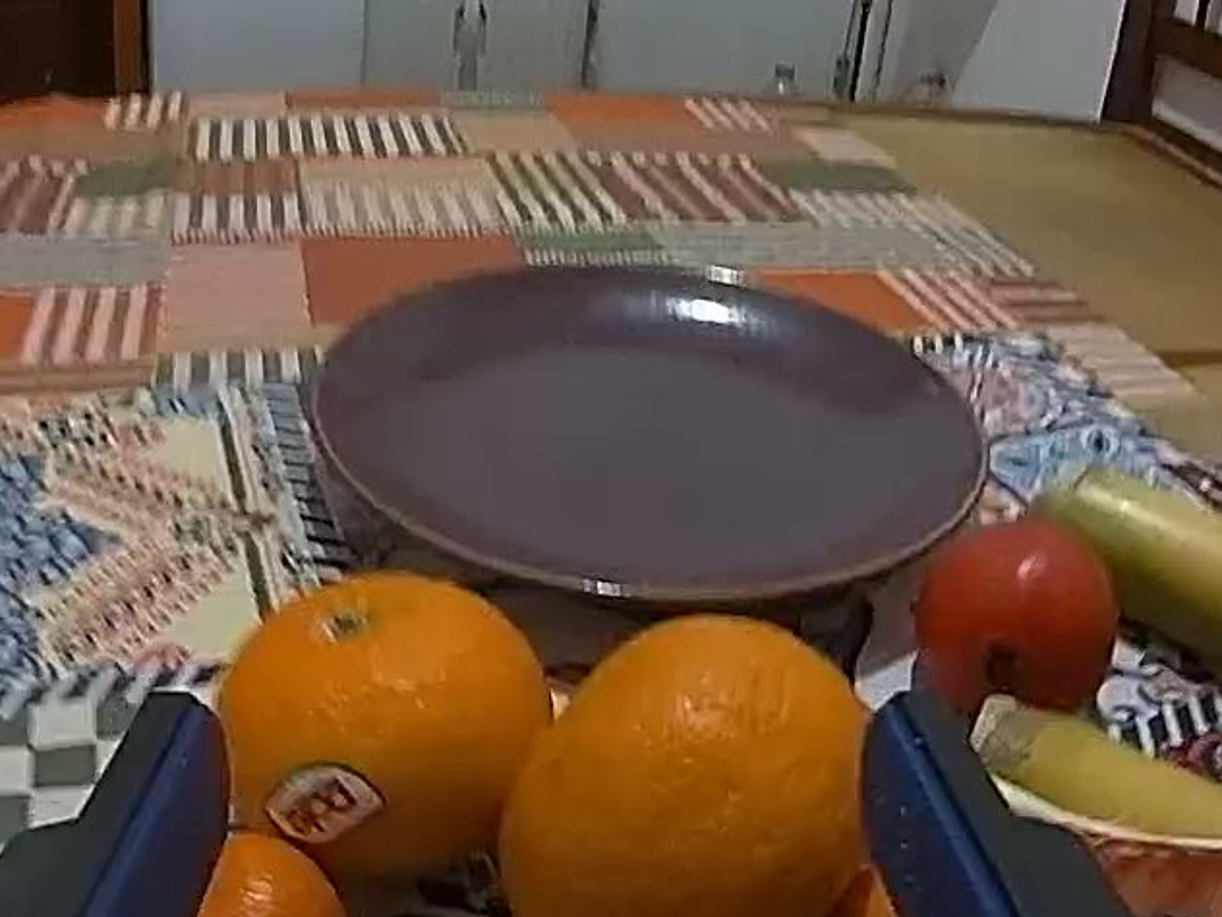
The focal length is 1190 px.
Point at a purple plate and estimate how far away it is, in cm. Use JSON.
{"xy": [644, 420], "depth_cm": 35.8}
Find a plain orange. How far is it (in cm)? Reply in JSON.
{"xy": [683, 807], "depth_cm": 16.1}
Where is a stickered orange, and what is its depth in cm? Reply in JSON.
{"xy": [383, 720], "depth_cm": 19.3}
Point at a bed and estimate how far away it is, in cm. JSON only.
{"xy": [470, 207], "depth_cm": 106.5}
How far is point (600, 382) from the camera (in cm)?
37.6
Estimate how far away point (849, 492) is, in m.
0.325
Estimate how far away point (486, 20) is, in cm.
180.8
